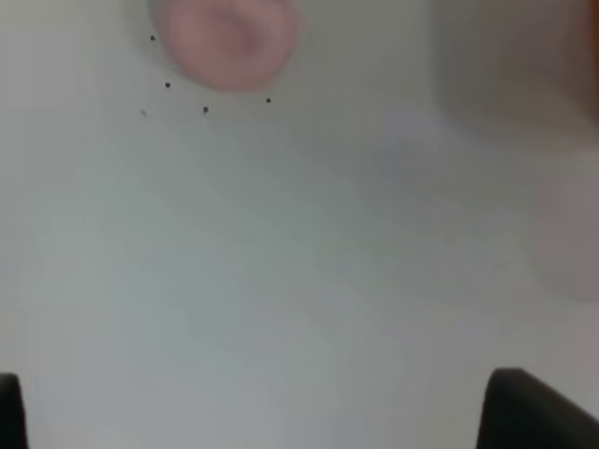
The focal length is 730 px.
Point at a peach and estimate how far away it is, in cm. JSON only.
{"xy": [227, 24], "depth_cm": 40.4}
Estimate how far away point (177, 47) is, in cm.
40.2
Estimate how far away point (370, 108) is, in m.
0.409
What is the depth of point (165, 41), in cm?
40.2
